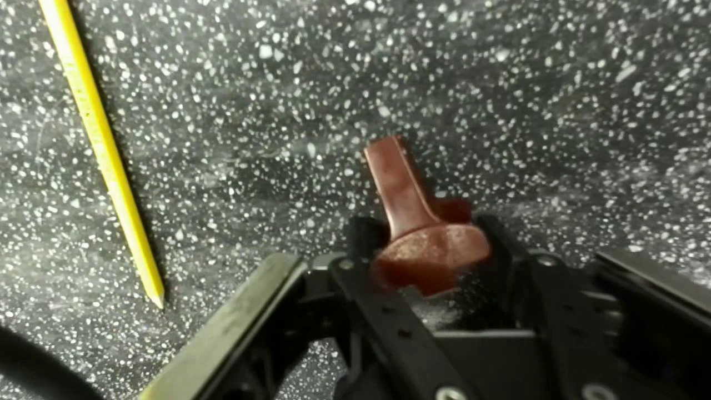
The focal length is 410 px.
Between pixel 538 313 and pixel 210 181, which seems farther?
pixel 210 181

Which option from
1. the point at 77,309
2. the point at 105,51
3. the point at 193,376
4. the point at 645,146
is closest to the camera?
the point at 193,376

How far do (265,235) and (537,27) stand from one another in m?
0.13

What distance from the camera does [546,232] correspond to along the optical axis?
0.18 m

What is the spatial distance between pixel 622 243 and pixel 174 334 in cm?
21.3

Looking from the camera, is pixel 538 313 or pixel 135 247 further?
pixel 135 247

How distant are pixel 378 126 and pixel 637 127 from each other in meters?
0.10

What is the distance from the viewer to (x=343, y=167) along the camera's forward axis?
0.17 m

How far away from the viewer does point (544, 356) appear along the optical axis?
0.09 metres

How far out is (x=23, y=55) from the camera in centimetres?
14.0

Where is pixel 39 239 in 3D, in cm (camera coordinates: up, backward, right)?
(-1.5, -16.9, -13.2)

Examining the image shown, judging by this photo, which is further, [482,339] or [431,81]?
[431,81]

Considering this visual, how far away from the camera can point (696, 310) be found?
102 millimetres

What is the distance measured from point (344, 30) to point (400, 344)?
10.9 cm

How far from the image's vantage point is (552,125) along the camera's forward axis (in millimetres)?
161

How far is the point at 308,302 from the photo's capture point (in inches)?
4.50

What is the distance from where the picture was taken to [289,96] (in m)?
0.15

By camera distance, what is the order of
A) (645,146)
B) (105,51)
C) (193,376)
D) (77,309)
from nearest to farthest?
(193,376) → (105,51) → (645,146) → (77,309)

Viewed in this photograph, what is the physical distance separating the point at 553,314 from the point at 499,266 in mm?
51

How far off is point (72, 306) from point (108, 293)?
0.02 m

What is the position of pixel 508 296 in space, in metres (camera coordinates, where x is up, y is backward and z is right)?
(-0.032, -0.136, 0.050)

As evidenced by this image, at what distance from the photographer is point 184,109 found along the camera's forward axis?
0.499ft

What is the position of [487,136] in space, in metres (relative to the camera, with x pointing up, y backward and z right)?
(0.026, -0.162, 0.052)
